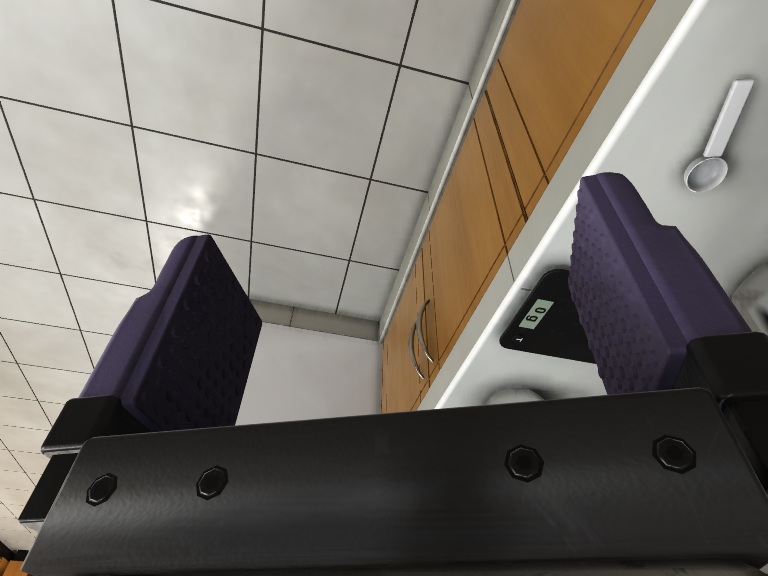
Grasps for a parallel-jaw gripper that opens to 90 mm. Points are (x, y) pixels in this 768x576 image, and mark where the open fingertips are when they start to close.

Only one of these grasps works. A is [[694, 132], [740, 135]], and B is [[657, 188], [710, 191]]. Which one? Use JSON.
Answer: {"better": "A", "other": "slips"}

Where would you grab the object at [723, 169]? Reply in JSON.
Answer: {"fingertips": [[696, 134], [736, 137]]}

